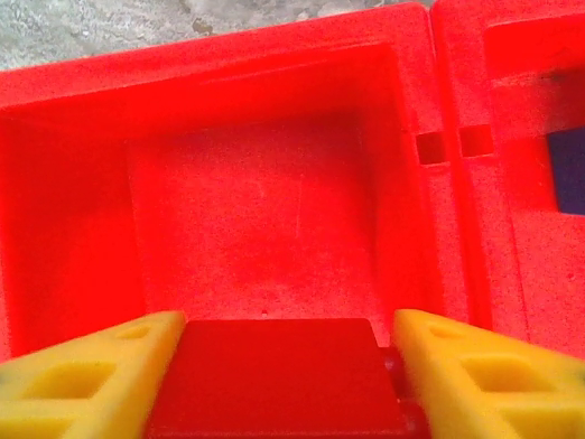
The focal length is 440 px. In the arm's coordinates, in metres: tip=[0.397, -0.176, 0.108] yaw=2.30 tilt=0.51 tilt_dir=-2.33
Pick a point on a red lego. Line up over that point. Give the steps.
Red lego: at (276, 377)
Spot straight below the gripper: (287, 336)
Offset right in the picture ≈ -0.001 m
Offset up in the picture ≈ -0.002 m
Picture right, in the arm's axes = (cos(yaw), sin(yaw)) = (cos(2.30), sin(2.30)) = (-0.666, 0.746)
Picture up, in the arm's axes = (-sin(yaw), cos(yaw)) = (-0.746, -0.666)
Move = offset right * picture right + offset up * picture up = -0.001 * (-0.666, 0.746) + (-0.002) * (-0.746, -0.666) = (0.002, 0.001) m
New position = tip + move = (0.397, -0.176) + (0.002, 0.001) = (0.399, -0.175) m
Distance to move = sqrt(0.002^2 + 0.001^2) = 0.002 m
Lined up to begin with (within 0.02 m)? 0.002 < 0.02, so yes
